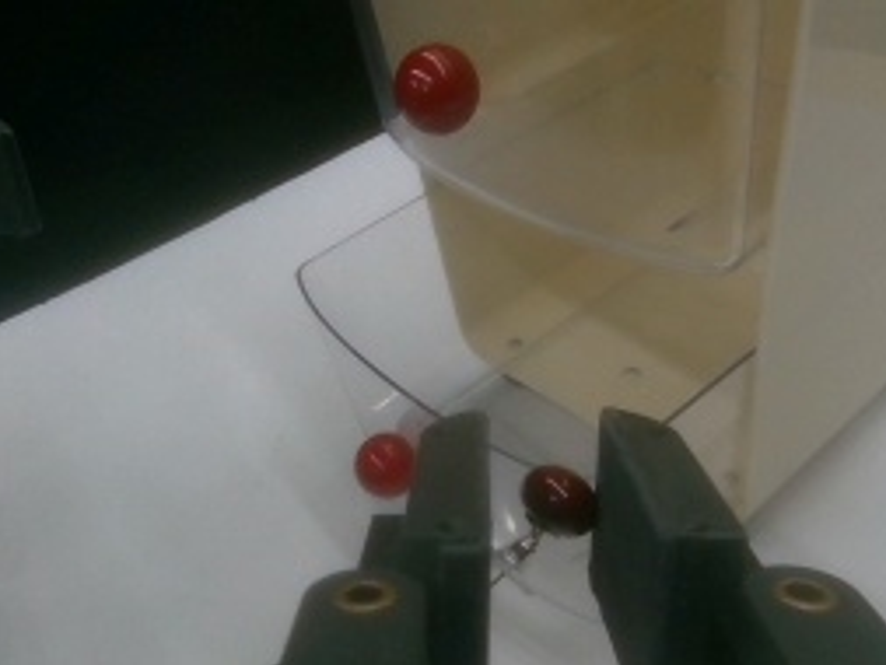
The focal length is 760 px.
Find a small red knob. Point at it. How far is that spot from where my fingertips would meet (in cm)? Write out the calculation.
Where the fingertips would meet: pixel (535, 464), depth: about 11.2 cm
Small red knob: pixel (435, 85), depth: about 14.7 cm
Ahead = object depth - fingertip depth = 14.7 - 11.2 = 3.5 cm
Right of the fingertips: about -1.6 cm
Down from the fingertips: about -7.1 cm
Total distance = sqrt(ahead^2 + right^2 + down^2) = sqrt(3.5^2 + (-1.6)^2 + (-7.1)^2) = 8.1 cm
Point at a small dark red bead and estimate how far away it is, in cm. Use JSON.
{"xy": [562, 505], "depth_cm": 8.7}
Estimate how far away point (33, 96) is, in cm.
36.7
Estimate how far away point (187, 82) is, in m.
0.399
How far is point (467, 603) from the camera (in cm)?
7.3
